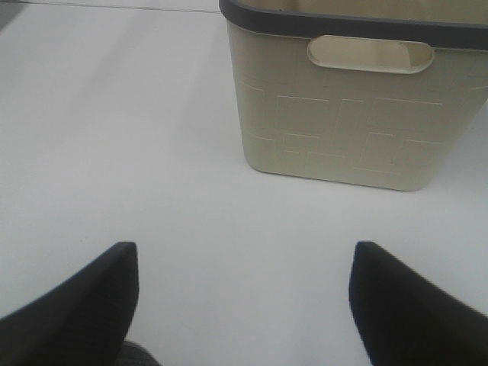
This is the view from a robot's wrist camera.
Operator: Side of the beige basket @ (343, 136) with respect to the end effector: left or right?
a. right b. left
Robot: a
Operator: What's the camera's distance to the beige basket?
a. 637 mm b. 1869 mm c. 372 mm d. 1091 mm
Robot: c
